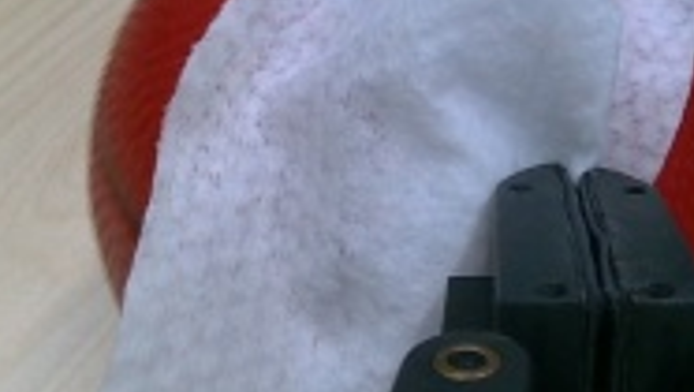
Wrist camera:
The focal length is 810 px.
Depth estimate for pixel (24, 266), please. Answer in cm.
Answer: About 23.1 cm from the camera.
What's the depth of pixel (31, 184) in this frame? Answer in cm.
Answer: 25.0 cm.
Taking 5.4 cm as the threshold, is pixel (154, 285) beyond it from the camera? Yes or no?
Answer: Yes.
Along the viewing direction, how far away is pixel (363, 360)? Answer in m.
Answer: 0.113 m or so.
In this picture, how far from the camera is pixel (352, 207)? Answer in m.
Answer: Around 0.110 m.
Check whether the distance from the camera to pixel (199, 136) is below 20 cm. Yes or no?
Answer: Yes.
